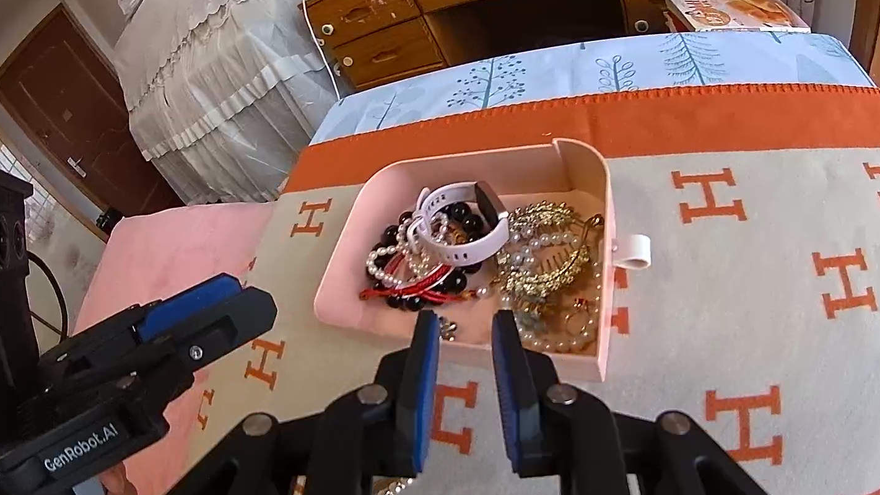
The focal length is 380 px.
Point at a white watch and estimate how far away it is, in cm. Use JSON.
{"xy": [433, 202], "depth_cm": 25.7}
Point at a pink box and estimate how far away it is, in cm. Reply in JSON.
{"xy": [567, 171], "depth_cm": 24.1}
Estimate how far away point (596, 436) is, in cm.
6.3
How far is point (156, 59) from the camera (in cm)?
114.4
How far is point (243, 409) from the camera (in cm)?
25.5
